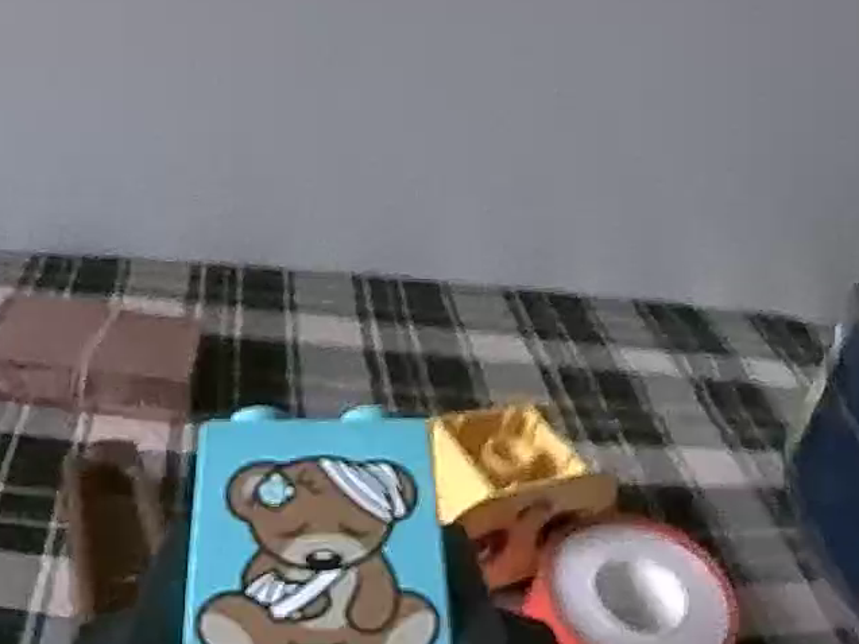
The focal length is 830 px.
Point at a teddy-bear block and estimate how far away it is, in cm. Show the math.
Pixel: (320, 597)
Edge pixels: (188, 577), (444, 577)
Size in pixels = 444 - 188 = 256 px
True size: about 3.1 cm
Depth = focal length * true size / size in pixels = 830 * 3.1 / 256 = 10.1 cm
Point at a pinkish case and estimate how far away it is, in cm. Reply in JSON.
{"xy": [80, 353], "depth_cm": 25.8}
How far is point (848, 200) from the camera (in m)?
0.368
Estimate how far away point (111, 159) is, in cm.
33.2
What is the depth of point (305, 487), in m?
0.104
